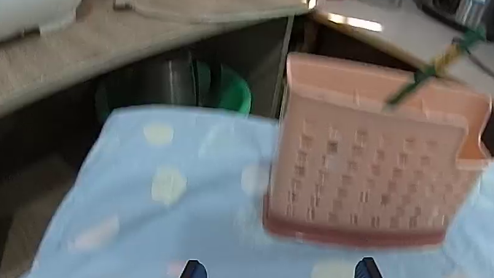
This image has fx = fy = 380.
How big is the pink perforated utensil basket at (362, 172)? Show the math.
Actual span ≈ 15.8 cm
Edge pixels: (365, 245), (394, 70)
Span in pixels = √((394 − 365)² + (245 − 70)²) = 177 px
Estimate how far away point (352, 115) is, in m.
0.26
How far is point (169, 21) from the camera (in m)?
0.52
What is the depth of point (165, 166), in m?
0.36
